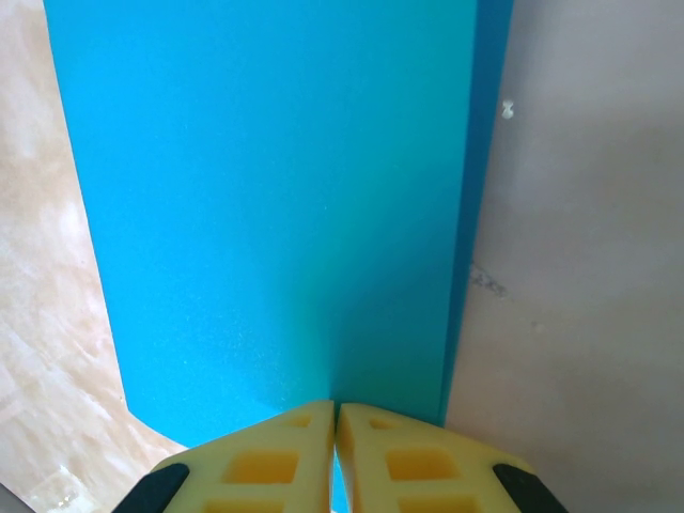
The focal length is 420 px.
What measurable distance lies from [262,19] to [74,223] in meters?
0.082

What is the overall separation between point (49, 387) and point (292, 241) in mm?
140

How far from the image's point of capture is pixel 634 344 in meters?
0.058

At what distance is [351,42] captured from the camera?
63 millimetres

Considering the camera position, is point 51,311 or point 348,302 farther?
point 51,311

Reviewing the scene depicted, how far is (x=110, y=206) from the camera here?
10.4 cm

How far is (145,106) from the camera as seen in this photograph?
0.289 feet

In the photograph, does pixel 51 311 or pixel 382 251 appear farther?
pixel 51 311

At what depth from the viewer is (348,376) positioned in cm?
8.4

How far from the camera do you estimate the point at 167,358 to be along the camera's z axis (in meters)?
0.113

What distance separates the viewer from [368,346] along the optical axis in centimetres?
8.0

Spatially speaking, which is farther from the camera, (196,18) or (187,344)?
(187,344)

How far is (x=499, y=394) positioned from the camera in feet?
0.230

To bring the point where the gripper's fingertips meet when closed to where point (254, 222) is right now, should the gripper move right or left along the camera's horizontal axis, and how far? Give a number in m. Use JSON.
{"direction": "left", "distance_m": 0.018}

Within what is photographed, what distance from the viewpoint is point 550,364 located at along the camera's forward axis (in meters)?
0.064

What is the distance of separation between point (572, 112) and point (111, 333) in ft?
0.420

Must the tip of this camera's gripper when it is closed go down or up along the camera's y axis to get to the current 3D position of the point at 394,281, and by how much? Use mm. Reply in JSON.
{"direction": "up", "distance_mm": 32}

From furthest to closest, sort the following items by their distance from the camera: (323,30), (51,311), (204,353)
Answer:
(51,311)
(204,353)
(323,30)

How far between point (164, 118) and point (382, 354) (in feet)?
0.214

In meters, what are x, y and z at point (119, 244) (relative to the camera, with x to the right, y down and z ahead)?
(-0.058, -0.004, 0.108)

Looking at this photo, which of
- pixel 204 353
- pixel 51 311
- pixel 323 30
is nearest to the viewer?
pixel 323 30

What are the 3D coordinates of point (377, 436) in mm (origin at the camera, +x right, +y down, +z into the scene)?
(6, 30, 72)

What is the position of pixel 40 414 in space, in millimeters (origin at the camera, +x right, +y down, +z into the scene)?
(-126, 64, 174)

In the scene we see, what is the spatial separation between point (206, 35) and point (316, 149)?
0.096 ft

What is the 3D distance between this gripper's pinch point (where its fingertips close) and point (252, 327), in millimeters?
29

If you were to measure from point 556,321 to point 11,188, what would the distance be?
14.9cm

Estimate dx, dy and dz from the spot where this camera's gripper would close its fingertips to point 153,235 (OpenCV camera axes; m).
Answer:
(-0.046, -0.041, 0.007)
